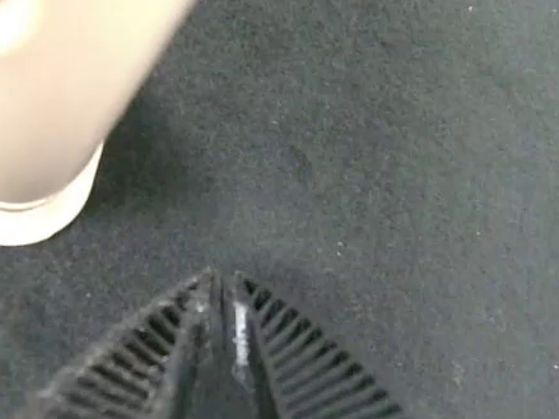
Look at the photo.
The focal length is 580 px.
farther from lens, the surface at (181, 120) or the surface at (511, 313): surface at (511, 313)
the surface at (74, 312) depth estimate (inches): 5.0
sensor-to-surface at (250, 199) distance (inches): 5.9
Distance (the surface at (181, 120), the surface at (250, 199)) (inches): 1.0
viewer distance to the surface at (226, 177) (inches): 5.8
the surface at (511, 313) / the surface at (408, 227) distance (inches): 1.6
